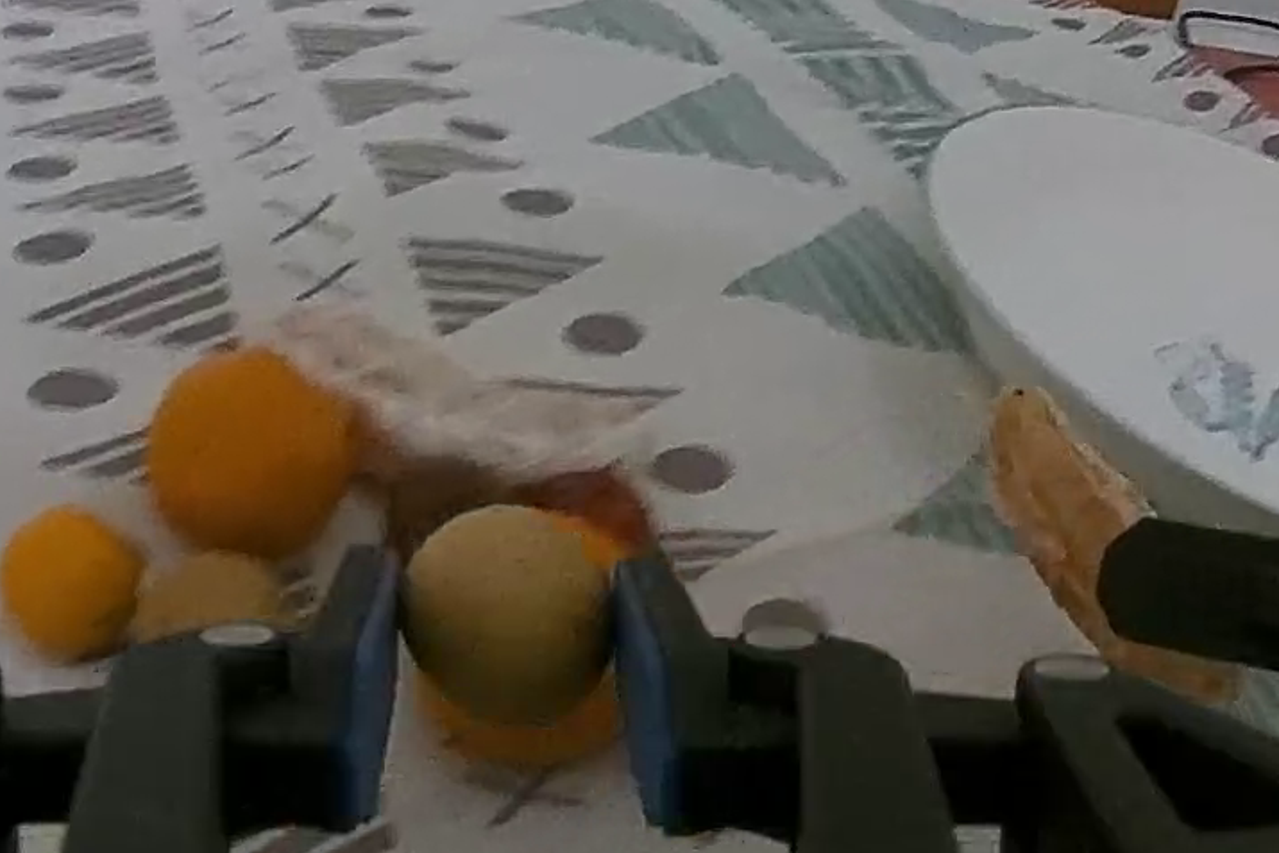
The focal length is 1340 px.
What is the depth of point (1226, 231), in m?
0.380
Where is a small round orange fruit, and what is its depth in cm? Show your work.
Position in the image: (254, 455)
Edges: (161, 399), (331, 512)
Size in the image = sqrt((331 - 161)^2 + (512 - 399)^2) = 204 px
Physical size: about 3.7 cm
Distance from the camera = focal length * physical size / size in the image = 1340 * 3.7 / 204 = 24.3 cm
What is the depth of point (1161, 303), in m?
0.361
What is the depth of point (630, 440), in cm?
27.0
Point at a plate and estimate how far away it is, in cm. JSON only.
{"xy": [1258, 349], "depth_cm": 35.2}
